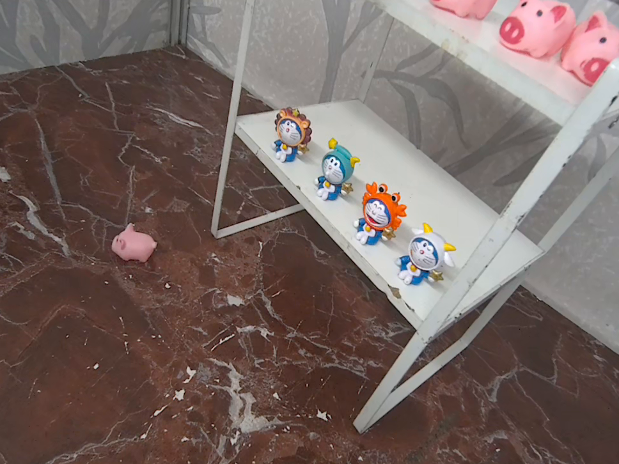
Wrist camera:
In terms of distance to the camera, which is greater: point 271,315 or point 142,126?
point 142,126

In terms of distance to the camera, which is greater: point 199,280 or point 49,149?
point 49,149

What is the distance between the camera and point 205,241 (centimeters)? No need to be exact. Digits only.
56

